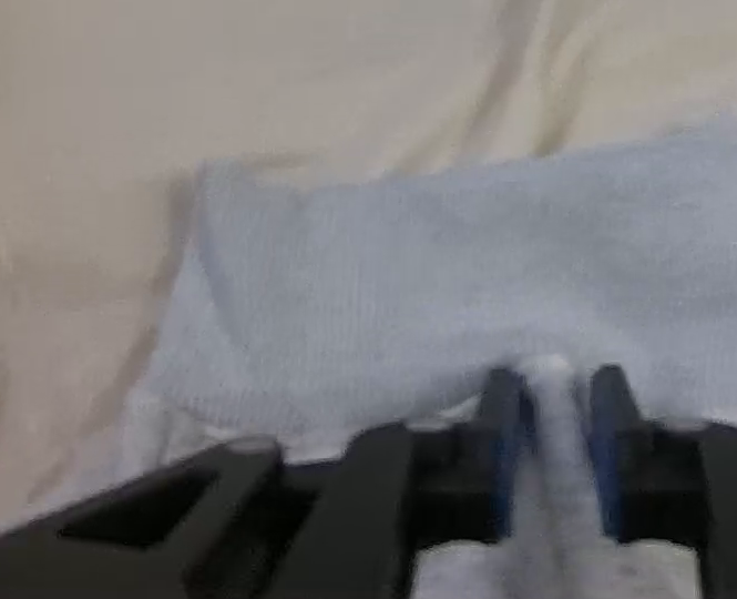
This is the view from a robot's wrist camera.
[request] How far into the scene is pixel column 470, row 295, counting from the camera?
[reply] The camera is 0.173 m from pixel column 470, row 295.
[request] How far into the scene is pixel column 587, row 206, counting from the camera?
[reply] The camera is 0.173 m from pixel column 587, row 206.
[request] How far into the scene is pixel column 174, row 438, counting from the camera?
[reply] The camera is 0.164 m from pixel column 174, row 438.
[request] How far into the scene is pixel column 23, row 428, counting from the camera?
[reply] The camera is 0.183 m from pixel column 23, row 428.
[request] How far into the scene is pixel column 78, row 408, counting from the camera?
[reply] The camera is 0.184 m from pixel column 78, row 408.
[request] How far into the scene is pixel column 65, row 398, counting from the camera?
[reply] The camera is 0.185 m from pixel column 65, row 398.
